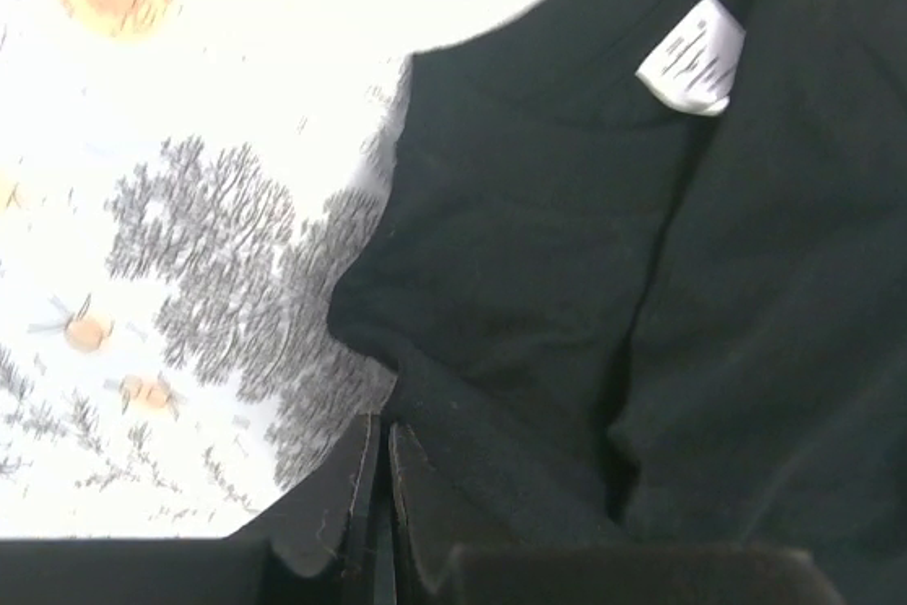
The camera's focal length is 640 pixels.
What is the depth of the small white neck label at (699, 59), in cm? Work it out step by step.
Actual size: about 2.6 cm
Endpoints: (670, 32), (731, 89)
Size in pixels = sqrt((731 - 670)^2 + (89 - 32)^2) = 83 px
Distance = focal length * actual size / size in pixels = 640 * 2.6 / 83 = 20.0 cm
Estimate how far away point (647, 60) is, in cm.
19.1
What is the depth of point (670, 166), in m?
0.204
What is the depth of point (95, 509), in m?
0.222
